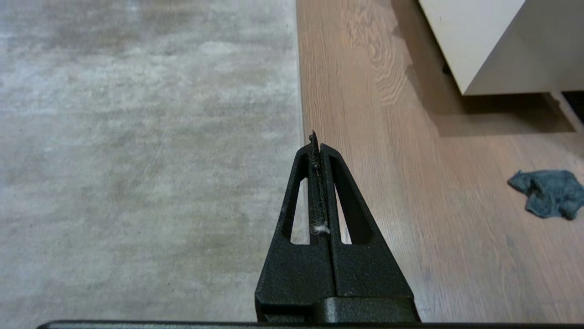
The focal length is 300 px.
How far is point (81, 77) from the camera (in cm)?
105.2
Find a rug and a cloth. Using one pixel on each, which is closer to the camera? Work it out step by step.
Rug: pixel (137, 159), depth ≈ 87.8 cm
Cloth: pixel (550, 192), depth ≈ 75.9 cm
Compare the depths: 75.9 < 87.8
Closer: cloth
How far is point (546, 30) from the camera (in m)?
0.679
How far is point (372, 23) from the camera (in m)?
1.210
